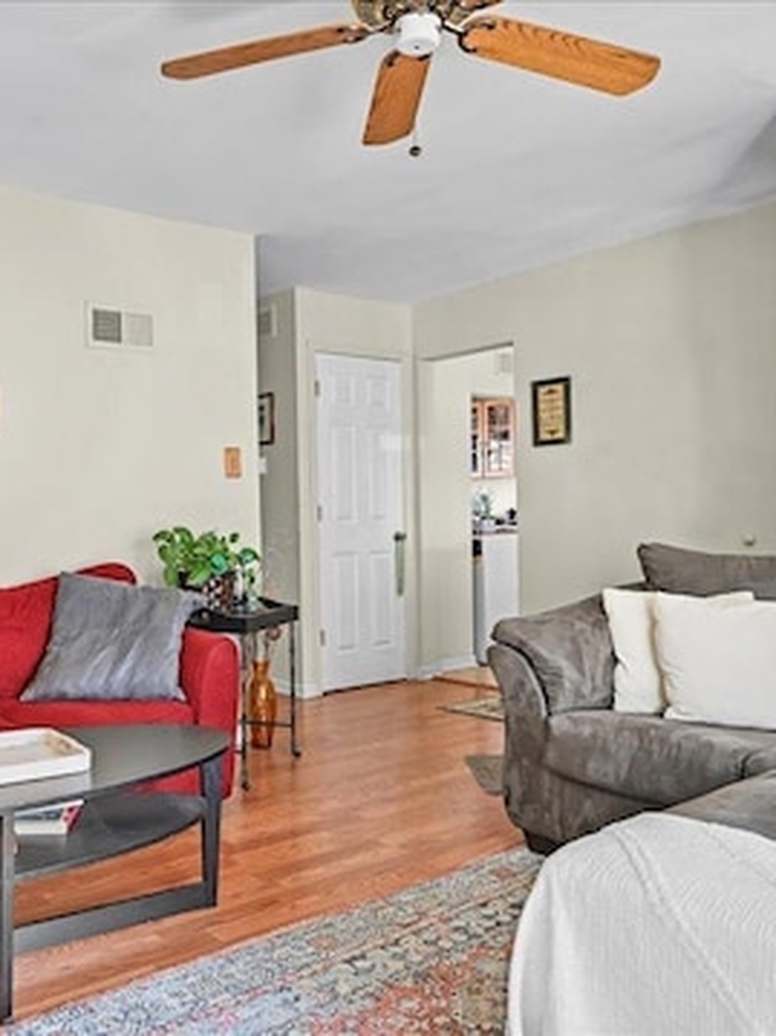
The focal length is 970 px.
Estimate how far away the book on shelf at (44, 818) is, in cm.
237.3
